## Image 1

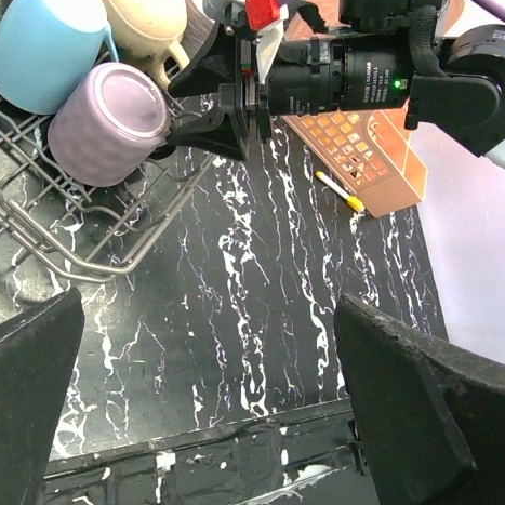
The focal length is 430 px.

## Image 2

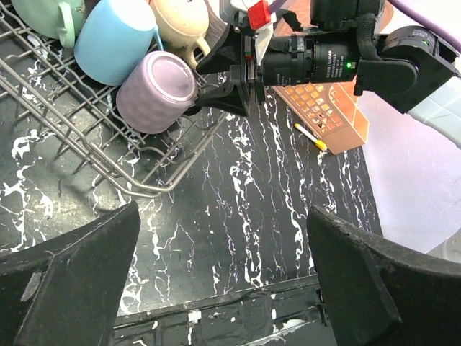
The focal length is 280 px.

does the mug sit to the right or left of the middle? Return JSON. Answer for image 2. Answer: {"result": "left"}
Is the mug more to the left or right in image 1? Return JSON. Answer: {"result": "left"}
